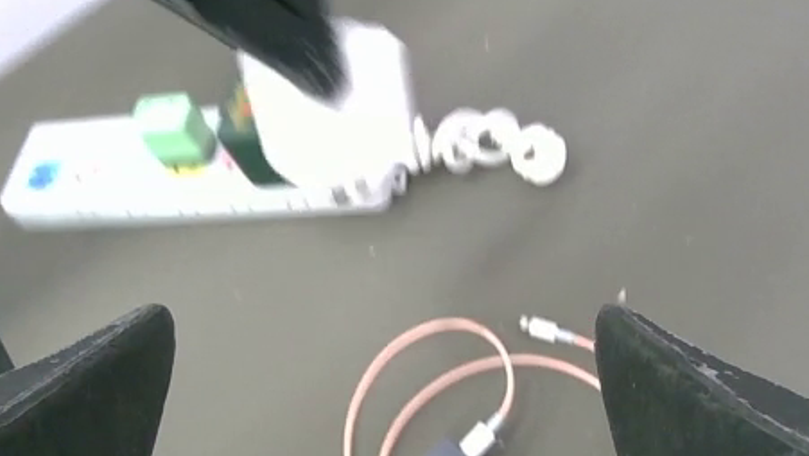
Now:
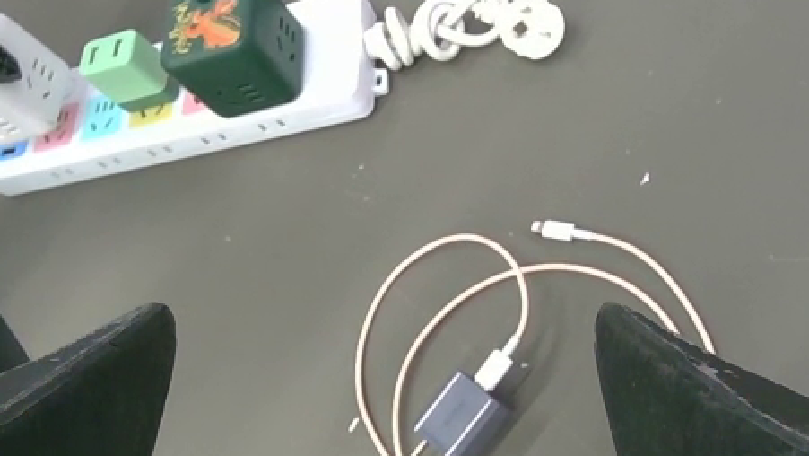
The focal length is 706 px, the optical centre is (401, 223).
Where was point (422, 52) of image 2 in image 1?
[440, 160]
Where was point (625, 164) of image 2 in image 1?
[604, 281]
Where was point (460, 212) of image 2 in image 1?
[456, 302]
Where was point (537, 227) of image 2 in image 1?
[525, 322]
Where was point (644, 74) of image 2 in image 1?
[628, 208]
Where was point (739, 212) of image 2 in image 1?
[699, 334]
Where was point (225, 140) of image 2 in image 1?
[251, 212]
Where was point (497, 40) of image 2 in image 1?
[507, 160]
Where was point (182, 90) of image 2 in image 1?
[219, 154]
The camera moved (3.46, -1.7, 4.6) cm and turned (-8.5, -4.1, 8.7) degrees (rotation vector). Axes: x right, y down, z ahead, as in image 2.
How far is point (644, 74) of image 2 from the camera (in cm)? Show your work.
Same point in image 1: (628, 208)
Lens distortion: small
Corrected for the turn = (628, 208) rotated by (8.5, 4.1, -8.7) degrees = (676, 61)
Disparity in x = 676 - 644 = 32 px
Pixels from centre = 676 - 401 = 275 px
Depth = (focal length * move right - pixels from centre * move ahead) / disparity = (706 * 3.46 - 275 * 4.6) / 32 = (2442.76 - 1265) / 32 = 1177.76 / 32 = 36.8 cm
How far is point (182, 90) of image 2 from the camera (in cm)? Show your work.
Same point in image 1: (219, 154)
Lens distortion: small
Corrected for the turn = (219, 154) rotated by (8.5, 4.1, -8.7) degrees = (252, 73)
Disparity in x = 252 - 182 = 70 px
Pixels from centre = 252 - 401 = -149 px
Depth = (focal length * move right - pixels from centre * move ahead) / disparity = (706 * 3.46 - (-149) * 4.6) / 70 = (2442.76 - (-685.4)) / 70 = 3128.16 / 70 = 44.7 cm
